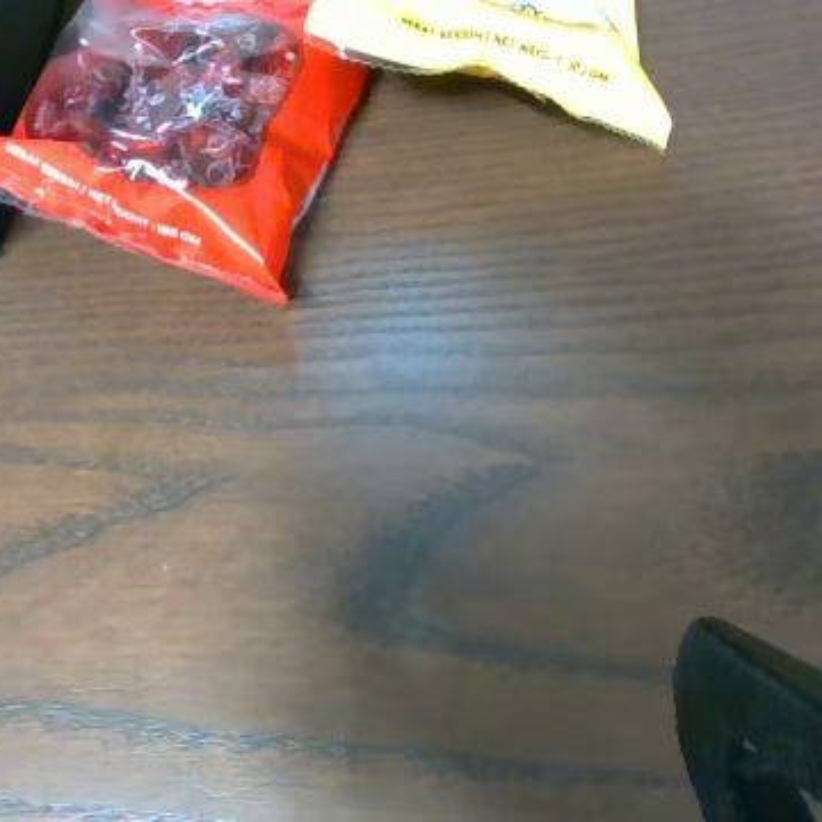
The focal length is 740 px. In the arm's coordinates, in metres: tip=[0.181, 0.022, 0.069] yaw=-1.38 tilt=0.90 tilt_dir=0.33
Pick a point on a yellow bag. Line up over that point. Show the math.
Yellow bag: at (553, 44)
Spot straight below the gripper: (367, 720)
Error right in the picture: about 0.060 m
Error up in the picture: about 0.175 m
Picture right, in the arm's axes = (cos(yaw), sin(yaw)) = (cos(-1.38), sin(-1.38)) = (0.190, -0.982)
Picture up, in the arm's axes = (-sin(yaw), cos(yaw)) = (0.982, 0.190)
Move = error right * picture right + error up * picture up = 0.060 * (0.190, -0.982) + 0.175 * (0.982, 0.190) = (0.183, -0.026) m
New position = tip + move = (0.181, 0.022) + (0.183, -0.026) = (0.364, -0.004) m
Distance to move = sqrt(0.183^2 + (-0.026)^2) = 0.185 m
Lined up before the move (within 0.02 m)? 0.185 >= 0.02, so no
